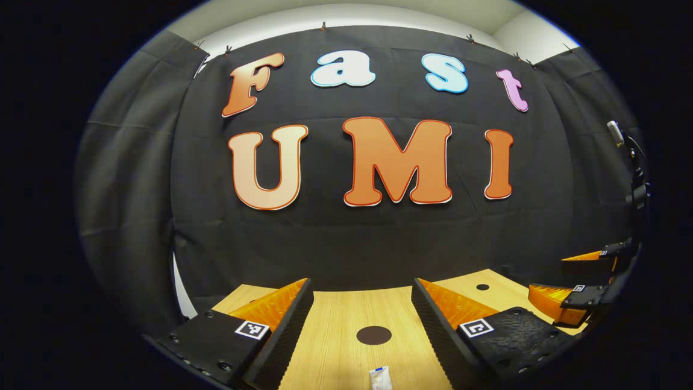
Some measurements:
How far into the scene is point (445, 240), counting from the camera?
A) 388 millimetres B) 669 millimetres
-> B
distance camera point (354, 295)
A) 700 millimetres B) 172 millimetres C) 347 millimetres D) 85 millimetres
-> A
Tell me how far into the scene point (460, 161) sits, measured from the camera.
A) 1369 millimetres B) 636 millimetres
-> B
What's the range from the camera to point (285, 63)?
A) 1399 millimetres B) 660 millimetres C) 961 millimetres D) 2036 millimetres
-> B
